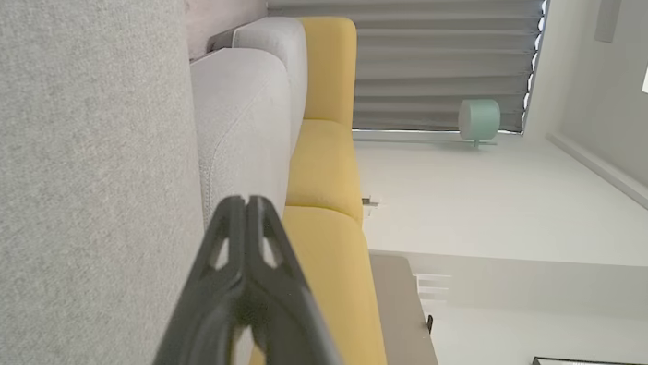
Does the spot at (2,305) fall at a range of less than 0.3 m from the camera? True or false?
=> true
How far back from the lens is the spot at (422,214)? (Unit: meters)
=> 2.46 m
Who's farther from the camera here, the spot at (574,362) or the spot at (585,44)?
=> the spot at (585,44)
